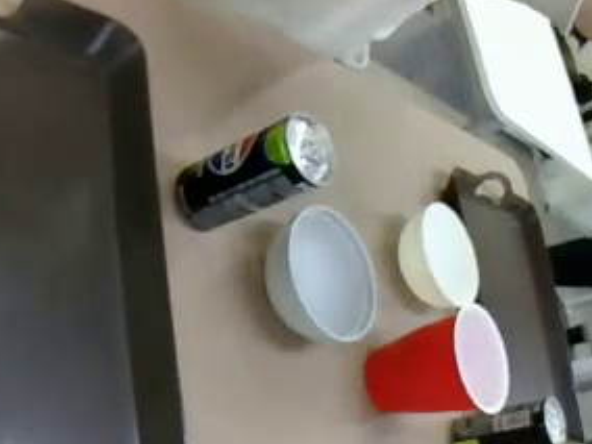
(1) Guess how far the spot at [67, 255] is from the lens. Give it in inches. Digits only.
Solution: 17.9
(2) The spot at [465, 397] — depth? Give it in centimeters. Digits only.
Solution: 60.6
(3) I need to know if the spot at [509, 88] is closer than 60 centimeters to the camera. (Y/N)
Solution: N
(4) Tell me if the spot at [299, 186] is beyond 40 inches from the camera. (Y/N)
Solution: N
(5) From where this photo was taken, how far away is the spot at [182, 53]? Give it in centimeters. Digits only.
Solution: 60.8
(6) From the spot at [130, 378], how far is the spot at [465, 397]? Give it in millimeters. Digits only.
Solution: 288
